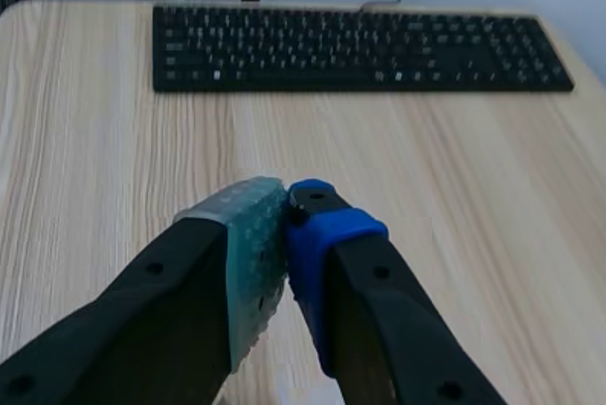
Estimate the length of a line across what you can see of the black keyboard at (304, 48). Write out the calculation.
True size ≈ 40.7 cm
Endpoints: (153, 48), (554, 48)
Size in the image = 554 - 153 = 401 px
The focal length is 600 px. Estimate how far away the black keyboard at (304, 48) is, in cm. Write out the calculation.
Depth = focal length · true size / size in the image = 600 · 40.7 / 401 = 60.9 cm
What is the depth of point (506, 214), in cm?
48.4
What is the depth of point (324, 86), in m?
0.547
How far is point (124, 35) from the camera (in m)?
0.564
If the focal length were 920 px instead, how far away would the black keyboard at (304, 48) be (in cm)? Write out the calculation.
Depth = focal length · true size / size in the image = 920 · 40.7 / 401 = 93.4 cm
